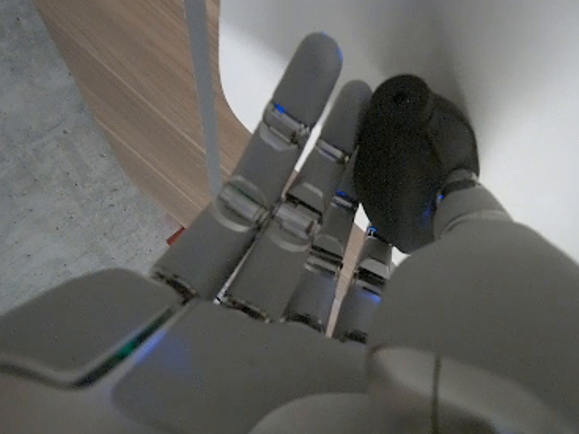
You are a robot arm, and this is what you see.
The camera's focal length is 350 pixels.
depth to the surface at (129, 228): 0.89 metres
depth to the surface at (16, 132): 0.51 metres
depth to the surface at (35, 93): 0.50 metres
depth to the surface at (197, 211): 0.57 metres
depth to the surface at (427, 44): 0.13 metres
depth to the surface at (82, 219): 0.73 metres
